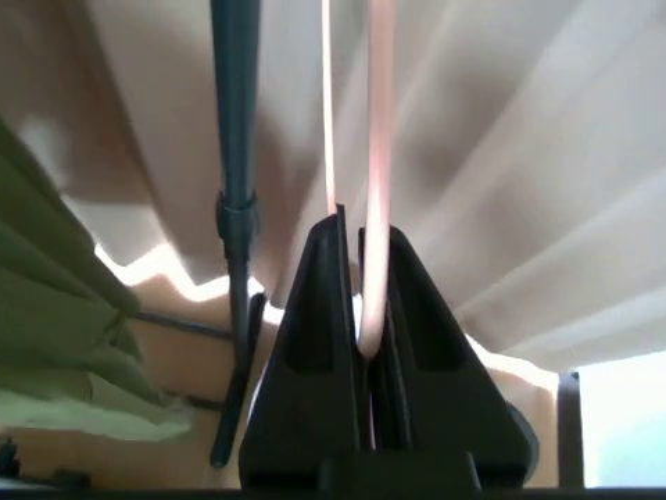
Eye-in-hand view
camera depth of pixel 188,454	35.4 inches
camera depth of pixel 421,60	15.6 inches
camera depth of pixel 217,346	38.7 inches
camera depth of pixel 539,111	17.6 inches
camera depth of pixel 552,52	14.9 inches
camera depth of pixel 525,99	17.0 inches
